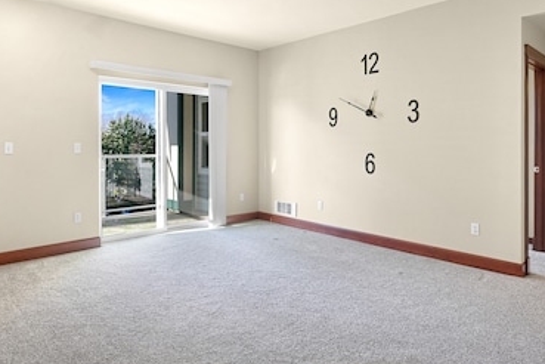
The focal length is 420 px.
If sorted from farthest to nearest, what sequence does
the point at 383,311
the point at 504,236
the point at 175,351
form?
the point at 504,236 > the point at 383,311 > the point at 175,351

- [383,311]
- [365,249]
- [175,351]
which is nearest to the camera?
[175,351]

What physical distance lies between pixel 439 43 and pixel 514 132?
1.17 metres

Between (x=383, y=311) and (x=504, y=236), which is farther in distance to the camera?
(x=504, y=236)

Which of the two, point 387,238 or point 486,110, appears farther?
point 387,238

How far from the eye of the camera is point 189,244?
487 centimetres

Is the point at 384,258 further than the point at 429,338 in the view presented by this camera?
Yes

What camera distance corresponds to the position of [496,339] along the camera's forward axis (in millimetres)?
2653

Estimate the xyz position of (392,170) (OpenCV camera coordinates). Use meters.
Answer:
(1.34, -0.14, 4.77)

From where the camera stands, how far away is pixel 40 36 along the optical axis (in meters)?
4.12

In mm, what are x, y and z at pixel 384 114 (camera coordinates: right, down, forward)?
(1286, -789, 4818)

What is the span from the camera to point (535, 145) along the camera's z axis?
4.79m

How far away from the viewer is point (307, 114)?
571cm

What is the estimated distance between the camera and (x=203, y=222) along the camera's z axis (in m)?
5.98

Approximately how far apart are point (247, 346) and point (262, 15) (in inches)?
139

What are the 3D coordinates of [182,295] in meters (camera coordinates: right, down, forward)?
(-0.71, 0.88, 3.32)

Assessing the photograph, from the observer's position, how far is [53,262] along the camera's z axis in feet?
13.5

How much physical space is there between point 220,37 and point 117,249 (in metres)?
3.05

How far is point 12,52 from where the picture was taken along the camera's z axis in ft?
12.9

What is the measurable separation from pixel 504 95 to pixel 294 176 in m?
2.86

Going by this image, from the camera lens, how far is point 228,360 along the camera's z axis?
2.34 meters

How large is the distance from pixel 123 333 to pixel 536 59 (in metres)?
4.38

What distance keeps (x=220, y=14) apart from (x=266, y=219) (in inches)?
124
